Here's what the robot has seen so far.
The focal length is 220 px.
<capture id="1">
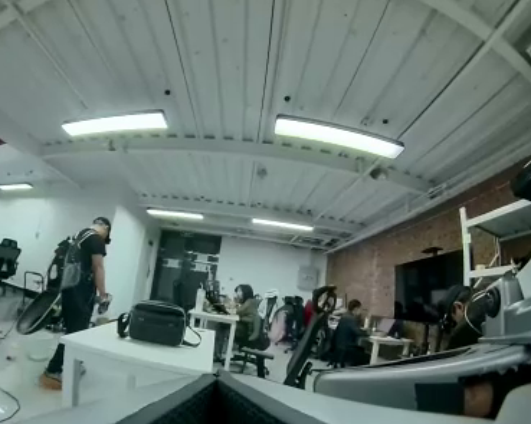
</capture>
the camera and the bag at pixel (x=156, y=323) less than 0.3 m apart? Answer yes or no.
No
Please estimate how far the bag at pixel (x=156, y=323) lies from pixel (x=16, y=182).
That's roughly 5.19 m.
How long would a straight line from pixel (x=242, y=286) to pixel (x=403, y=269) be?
The distance is about 2.11 m.
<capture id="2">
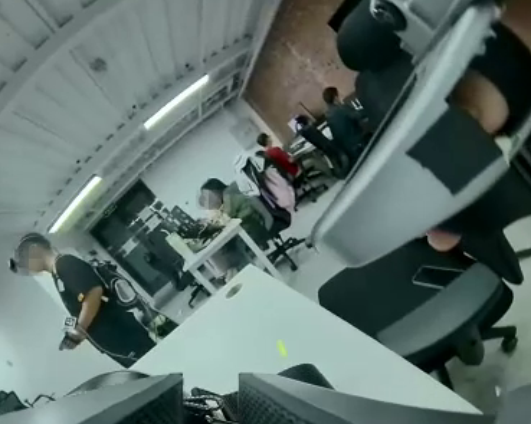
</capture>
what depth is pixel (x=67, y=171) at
That's 2.43 m.
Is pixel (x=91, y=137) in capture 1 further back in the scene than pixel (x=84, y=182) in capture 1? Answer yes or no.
No
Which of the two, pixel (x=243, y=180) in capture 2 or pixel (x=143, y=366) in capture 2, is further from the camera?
Pixel (x=243, y=180) in capture 2 is further.
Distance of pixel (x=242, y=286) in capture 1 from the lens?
Depth: 2.79 m.
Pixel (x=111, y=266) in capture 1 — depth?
Maybe 3.28 m.
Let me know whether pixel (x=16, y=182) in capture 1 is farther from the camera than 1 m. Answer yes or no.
Yes
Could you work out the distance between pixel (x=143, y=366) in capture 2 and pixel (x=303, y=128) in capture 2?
Estimated: 2.44 m.
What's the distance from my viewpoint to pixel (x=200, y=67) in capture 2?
It's about 3.27 m away.
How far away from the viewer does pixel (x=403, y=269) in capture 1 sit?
The camera is 2.62 m from pixel (x=403, y=269) in capture 1.
